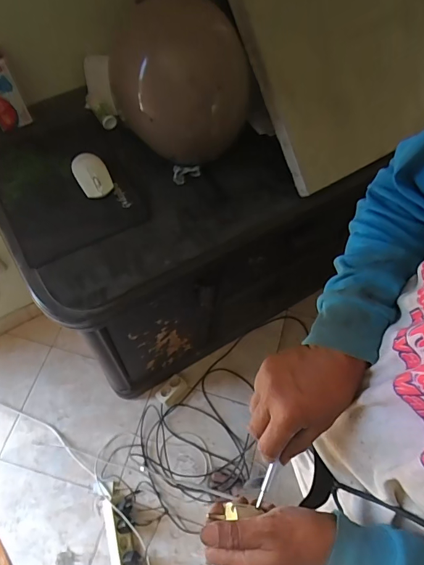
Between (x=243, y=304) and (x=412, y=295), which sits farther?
(x=243, y=304)

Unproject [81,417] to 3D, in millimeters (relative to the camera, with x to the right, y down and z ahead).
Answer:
(-447, 463, 1323)

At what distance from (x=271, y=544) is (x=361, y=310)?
224 mm

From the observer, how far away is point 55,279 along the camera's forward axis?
654 millimetres

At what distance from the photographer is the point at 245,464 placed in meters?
1.272

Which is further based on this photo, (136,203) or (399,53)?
(399,53)

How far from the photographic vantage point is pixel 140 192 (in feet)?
2.476

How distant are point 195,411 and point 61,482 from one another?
48.9 centimetres

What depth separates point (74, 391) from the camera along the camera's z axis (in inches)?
54.23

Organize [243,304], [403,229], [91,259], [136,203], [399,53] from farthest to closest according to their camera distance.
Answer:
[243,304]
[399,53]
[136,203]
[91,259]
[403,229]

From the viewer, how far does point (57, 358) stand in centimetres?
144.4

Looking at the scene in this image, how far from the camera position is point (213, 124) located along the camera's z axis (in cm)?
75.9

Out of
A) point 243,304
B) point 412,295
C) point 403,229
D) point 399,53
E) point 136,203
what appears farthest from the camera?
point 243,304

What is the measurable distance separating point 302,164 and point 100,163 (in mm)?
501

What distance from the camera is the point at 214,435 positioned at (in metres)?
1.344

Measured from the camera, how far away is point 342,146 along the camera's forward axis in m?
1.011

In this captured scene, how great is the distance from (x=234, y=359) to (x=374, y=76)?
96.6 centimetres

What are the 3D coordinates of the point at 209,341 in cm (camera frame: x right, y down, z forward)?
(-1.0, 20.9, 138.5)

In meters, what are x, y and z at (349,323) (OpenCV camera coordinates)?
(0.130, 0.039, 0.376)

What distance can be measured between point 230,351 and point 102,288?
89.2 cm

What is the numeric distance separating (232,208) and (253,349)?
2.790 feet

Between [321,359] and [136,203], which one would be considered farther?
[136,203]

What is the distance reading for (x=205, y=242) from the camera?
70.6 centimetres
